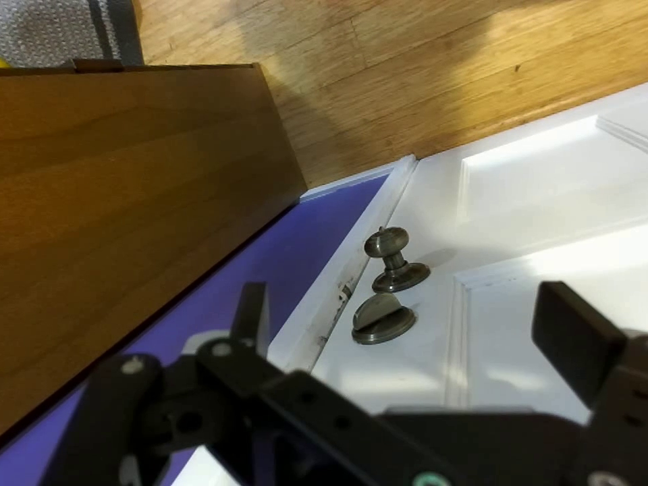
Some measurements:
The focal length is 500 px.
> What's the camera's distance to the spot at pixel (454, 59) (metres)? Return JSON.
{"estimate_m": 1.298}
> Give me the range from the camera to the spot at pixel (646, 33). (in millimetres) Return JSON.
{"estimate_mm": 1183}
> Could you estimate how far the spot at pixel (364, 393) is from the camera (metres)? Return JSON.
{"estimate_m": 0.382}
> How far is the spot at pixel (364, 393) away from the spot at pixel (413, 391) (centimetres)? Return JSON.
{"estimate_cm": 4.0}
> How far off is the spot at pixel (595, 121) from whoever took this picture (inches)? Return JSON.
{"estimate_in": 40.7}
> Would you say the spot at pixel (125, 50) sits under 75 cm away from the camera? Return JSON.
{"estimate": false}
